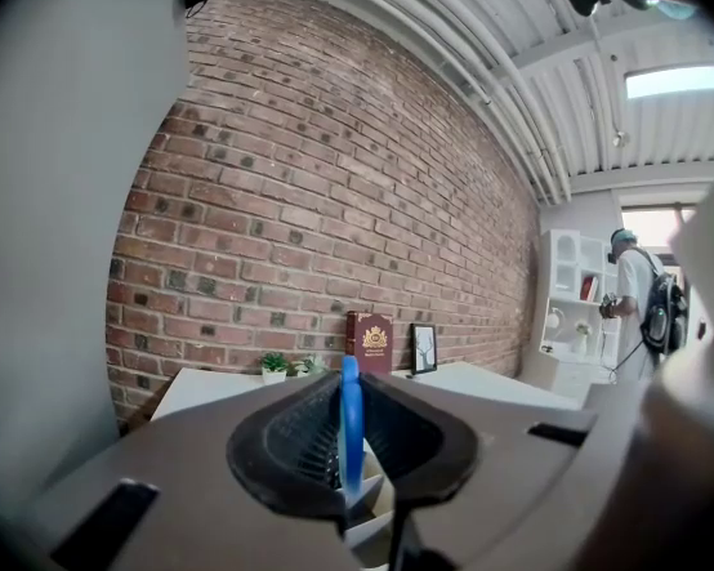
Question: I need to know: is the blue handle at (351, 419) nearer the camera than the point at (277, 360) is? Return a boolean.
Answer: True

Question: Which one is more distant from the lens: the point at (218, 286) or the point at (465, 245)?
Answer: The point at (465, 245)

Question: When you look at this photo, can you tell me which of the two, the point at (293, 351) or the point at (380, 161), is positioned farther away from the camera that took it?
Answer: The point at (380, 161)

